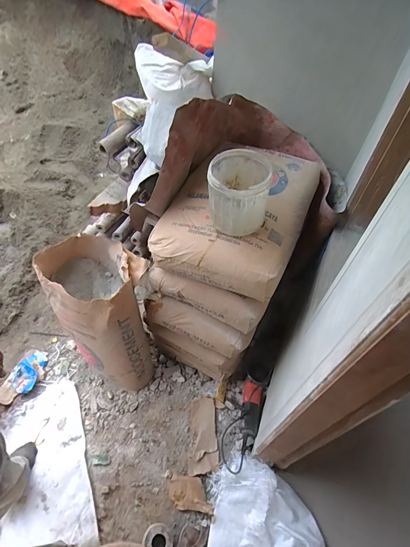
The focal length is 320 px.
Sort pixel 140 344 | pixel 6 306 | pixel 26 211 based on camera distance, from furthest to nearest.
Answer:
1. pixel 26 211
2. pixel 6 306
3. pixel 140 344

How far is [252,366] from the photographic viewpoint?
143.1cm

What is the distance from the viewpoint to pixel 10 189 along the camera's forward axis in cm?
180.1

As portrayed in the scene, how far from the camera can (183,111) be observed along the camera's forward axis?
749 mm

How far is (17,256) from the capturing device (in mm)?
1611

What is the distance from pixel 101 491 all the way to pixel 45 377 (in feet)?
1.638

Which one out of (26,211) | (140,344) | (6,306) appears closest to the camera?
(140,344)

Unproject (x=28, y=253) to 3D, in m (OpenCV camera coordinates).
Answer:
(-0.903, -0.102, 1.612)

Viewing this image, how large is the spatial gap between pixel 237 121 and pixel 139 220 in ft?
1.731

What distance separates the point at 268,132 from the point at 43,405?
1338 mm

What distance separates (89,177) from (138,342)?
1529mm

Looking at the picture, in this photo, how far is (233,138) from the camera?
4.198 feet

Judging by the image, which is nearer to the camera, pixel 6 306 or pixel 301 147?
pixel 301 147

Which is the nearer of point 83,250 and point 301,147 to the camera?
point 83,250

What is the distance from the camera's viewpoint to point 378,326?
15.16 inches

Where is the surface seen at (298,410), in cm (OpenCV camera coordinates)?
(19.4, 28.2, 65.1)

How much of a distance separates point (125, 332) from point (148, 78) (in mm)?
882

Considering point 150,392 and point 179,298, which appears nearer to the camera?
point 179,298

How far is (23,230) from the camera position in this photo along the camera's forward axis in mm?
1652

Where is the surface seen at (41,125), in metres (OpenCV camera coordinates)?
(-1.162, -1.044, 2.238)

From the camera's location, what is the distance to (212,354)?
41.27 inches

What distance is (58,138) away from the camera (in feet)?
7.251

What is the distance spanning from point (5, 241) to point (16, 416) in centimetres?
95.6
